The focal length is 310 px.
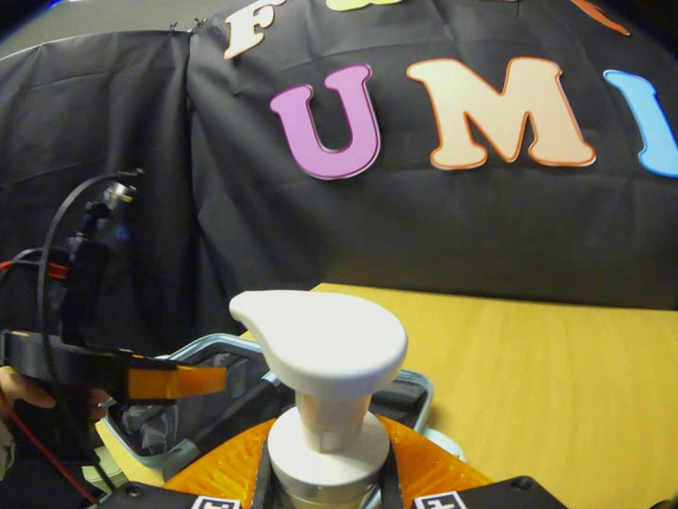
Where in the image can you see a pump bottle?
(325, 395)

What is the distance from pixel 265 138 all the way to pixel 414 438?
852mm

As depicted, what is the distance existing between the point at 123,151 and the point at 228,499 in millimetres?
1065

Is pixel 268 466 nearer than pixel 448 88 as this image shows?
Yes

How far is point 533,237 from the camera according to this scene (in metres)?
0.556

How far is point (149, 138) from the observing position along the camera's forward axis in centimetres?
79.6

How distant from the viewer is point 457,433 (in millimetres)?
312

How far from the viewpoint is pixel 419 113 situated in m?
0.580

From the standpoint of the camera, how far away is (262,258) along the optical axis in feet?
3.112

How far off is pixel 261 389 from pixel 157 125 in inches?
39.83

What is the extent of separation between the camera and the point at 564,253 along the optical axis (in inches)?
20.70

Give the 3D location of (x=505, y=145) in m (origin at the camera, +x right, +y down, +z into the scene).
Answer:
(0.348, -0.272, 0.521)

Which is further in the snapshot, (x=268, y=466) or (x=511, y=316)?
(x=511, y=316)

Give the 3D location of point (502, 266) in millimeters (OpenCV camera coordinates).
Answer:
(377, 20, 615)

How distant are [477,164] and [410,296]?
408 millimetres

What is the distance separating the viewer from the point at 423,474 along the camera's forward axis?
7.5 cm

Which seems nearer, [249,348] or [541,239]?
[249,348]

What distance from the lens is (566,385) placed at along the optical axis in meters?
0.333
